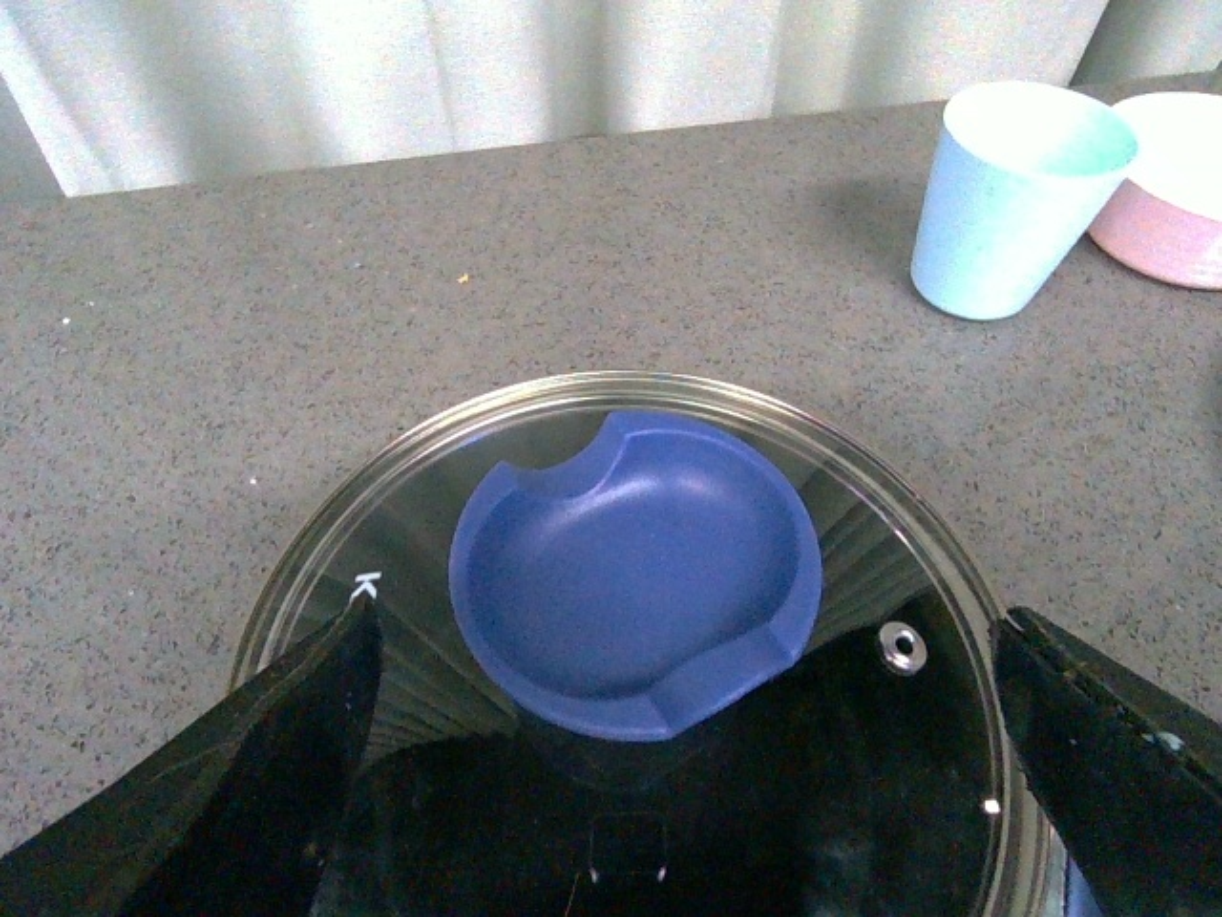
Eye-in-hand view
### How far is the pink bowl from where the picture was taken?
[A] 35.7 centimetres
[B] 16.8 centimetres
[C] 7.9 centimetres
[A] 35.7 centimetres

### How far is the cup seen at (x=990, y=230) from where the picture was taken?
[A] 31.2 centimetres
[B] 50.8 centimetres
[A] 31.2 centimetres

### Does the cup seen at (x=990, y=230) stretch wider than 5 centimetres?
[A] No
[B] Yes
[B] Yes

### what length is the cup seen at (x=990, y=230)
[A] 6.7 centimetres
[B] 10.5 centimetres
[B] 10.5 centimetres

